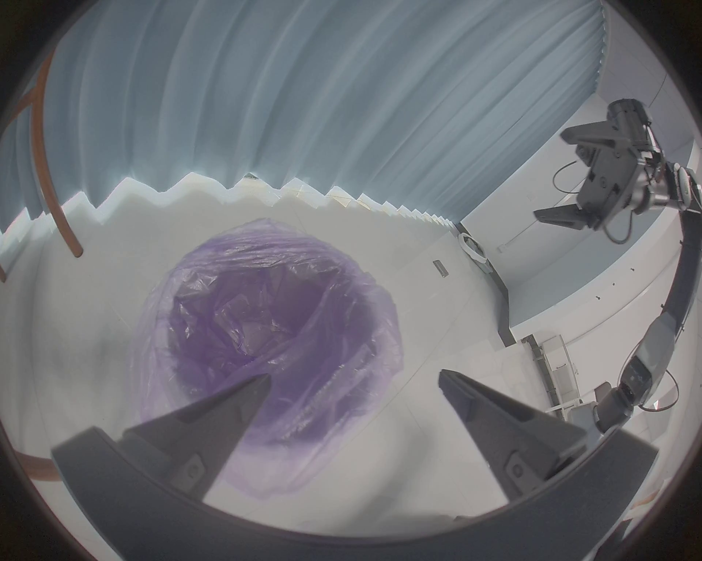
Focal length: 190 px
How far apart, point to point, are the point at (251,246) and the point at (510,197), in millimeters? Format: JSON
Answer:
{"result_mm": 2600}
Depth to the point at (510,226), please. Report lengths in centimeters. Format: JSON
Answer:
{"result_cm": 173.8}
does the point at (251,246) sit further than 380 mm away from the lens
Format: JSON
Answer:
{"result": false}
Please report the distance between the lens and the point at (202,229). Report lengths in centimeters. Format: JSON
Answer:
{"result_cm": 40.5}
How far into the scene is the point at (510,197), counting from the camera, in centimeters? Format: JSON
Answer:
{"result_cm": 165.2}
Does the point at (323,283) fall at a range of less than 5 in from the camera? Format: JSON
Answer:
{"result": false}
